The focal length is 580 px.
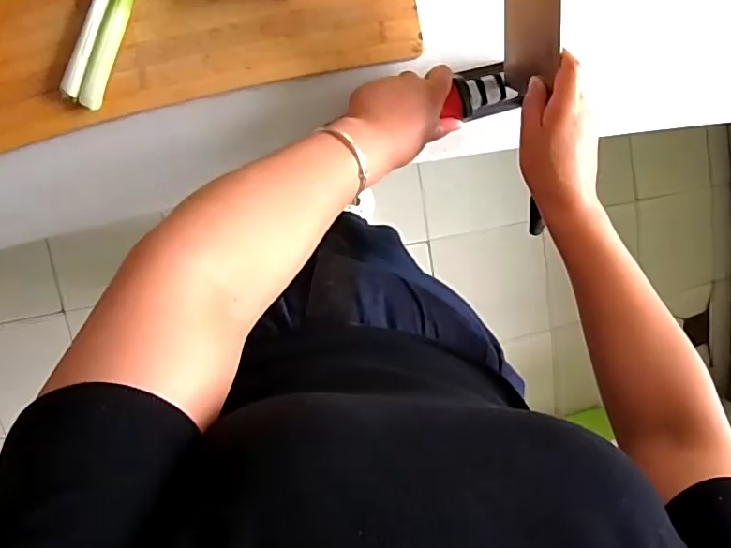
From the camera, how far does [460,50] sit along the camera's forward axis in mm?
537

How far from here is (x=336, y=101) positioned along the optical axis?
53.4 centimetres

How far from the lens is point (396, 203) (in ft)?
4.361

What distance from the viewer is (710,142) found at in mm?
1451

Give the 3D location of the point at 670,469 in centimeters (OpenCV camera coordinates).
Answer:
(18.4, 12.3, 30.5)

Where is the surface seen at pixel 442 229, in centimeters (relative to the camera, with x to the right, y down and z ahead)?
(18.2, -10.6, 135.6)

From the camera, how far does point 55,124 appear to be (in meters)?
0.460

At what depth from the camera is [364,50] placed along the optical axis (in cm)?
50.3

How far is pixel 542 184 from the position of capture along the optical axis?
1.418ft

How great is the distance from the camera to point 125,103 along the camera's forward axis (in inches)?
18.61

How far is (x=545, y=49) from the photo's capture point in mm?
424
